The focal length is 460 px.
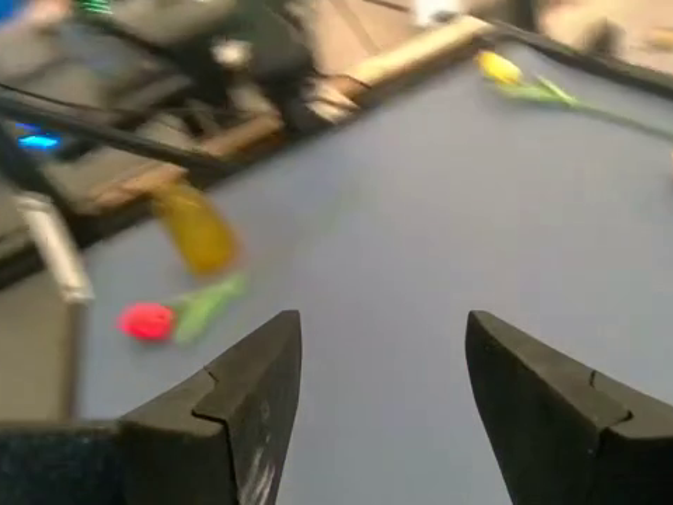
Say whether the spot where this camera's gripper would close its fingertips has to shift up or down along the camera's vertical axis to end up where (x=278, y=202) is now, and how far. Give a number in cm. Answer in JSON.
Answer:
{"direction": "up", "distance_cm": 8.8}

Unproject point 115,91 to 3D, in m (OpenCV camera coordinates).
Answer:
(-0.463, -0.337, 0.949)

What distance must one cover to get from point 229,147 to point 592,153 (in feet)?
1.711

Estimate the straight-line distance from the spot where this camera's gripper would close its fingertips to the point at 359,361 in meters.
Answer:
0.302

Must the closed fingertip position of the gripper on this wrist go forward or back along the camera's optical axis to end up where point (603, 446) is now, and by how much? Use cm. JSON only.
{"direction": "back", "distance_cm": 5.2}

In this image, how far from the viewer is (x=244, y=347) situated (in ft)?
0.273

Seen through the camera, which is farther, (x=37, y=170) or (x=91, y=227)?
(x=91, y=227)

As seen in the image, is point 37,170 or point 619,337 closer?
point 619,337

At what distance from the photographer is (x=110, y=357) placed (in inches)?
19.45

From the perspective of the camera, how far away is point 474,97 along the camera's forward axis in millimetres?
683

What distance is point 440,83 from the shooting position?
29.28 inches

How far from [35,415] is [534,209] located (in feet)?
1.831

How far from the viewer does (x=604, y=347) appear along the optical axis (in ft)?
1.127

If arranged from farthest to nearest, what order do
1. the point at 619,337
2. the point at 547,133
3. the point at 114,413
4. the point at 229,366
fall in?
1. the point at 547,133
2. the point at 114,413
3. the point at 619,337
4. the point at 229,366

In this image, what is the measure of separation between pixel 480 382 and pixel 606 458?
3.8cm

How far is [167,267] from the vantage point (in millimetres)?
584

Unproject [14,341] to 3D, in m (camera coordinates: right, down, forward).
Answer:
(-0.399, 0.110, 0.559)

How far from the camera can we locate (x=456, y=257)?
1.500 ft

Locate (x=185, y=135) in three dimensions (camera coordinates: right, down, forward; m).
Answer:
(-0.289, -0.225, 0.870)

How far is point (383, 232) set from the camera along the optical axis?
0.517 meters

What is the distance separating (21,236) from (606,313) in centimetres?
77.0

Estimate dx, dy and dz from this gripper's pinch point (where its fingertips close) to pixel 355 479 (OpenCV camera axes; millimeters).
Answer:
(2, 146, 218)

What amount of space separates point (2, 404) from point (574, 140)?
71.5cm

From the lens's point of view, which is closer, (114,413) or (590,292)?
(590,292)

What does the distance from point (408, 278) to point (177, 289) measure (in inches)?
11.00

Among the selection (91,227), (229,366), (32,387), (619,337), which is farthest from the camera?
(91,227)

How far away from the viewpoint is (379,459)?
33.2cm
